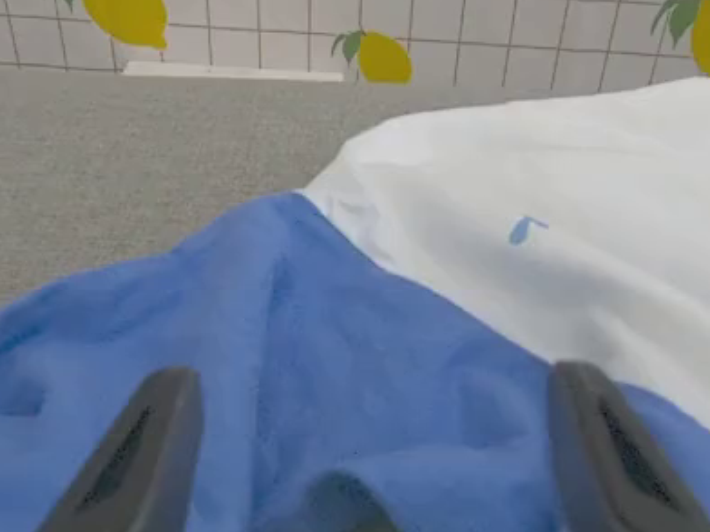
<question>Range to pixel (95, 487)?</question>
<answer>0.085 metres</answer>
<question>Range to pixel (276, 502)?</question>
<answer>0.176 metres</answer>
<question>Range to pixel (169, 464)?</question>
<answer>0.090 metres</answer>
